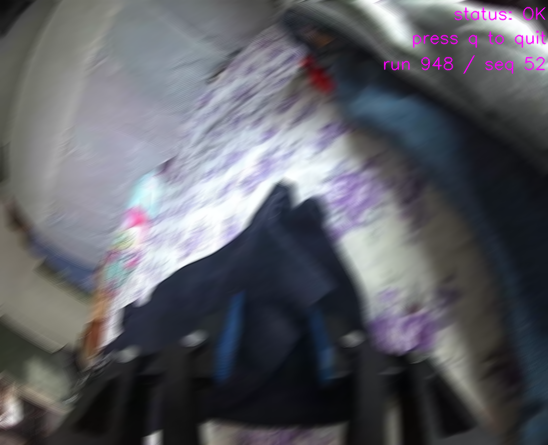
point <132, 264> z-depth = 0.64 meters.
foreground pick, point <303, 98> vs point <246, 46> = Point <303, 98>.
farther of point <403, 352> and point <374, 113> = Point <374, 113>.
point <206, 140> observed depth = 0.64 meters.
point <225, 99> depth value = 0.59 meters.
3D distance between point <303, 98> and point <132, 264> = 0.70 meters.
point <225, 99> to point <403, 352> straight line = 0.70 meters.
